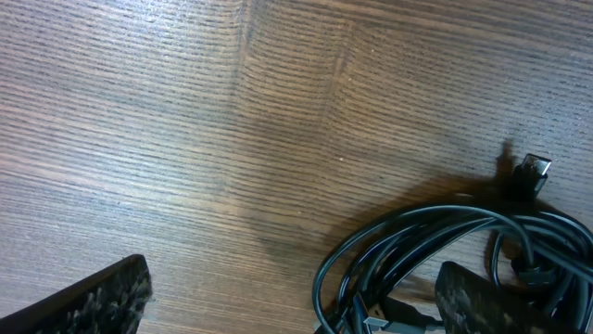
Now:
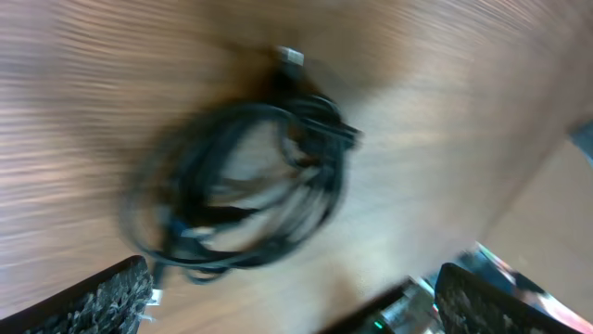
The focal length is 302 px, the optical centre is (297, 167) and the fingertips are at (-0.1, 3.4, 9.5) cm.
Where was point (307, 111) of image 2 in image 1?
[540, 231]
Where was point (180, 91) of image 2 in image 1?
[399, 175]
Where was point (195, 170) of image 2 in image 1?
[388, 257]
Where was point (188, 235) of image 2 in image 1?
[366, 321]
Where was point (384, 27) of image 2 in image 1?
out of view
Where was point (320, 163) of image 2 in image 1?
[545, 299]
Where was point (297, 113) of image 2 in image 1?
[526, 229]
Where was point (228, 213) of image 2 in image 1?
[404, 312]
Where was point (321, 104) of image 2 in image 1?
[563, 227]
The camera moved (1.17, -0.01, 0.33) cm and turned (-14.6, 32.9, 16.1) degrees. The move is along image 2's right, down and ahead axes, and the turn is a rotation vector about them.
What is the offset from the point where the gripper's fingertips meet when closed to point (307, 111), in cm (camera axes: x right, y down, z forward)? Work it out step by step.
Same point in image 1: (540, 231)
Lens distortion: small, but there's too little parallax to triangulate reliably
Estimated depth: about 15.8 cm
Right of the camera = (x - centre x) * depth / focal length = (307 - 297) * 15.8 / 302 = 0.5 cm
Down from the camera = (y - centre y) * depth / focal length = (111 - 167) * 15.8 / 302 = -2.9 cm
Offset = (right, down, depth) - fingertips = (0.5, -2.9, 15.8) - (-0.1, 3.4, 9.5) = (0.6, -6.3, 6.3) cm
If I closed now, would that point be between the fingertips? no
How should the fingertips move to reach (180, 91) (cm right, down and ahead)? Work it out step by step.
Same point in image 1: (399, 175)
Lens distortion: small
With the camera's turn undone = (399, 175) rotated by (14.6, -32.9, -16.1) degrees = (209, 92)
Shift in x = 209 - 180 = 29 px
Pixels from centre = 209 - 297 = -88 px
Depth = (focal length * move right - pixels from centre * move ahead) / shift = (302 * 1.17 - (-88) * 0.33) / 29 = (353.34 - (-29.04)) / 29 = 382.38 / 29 = 13.2 cm
Right of the camera = (x - centre x) * depth / focal length = (180 - 297) * 13.2 / 302 = -5.1 cm
Down from the camera = (y - centre y) * depth / focal length = (91 - 167) * 13.2 / 302 = -3.3 cm
Offset = (right, down, depth) - fingertips = (-5.1, -3.3, 13.2) - (-0.1, 3.4, 9.5) = (-5.0, -6.7, 3.7) cm
If I closed now, would that point be between the fingertips? no
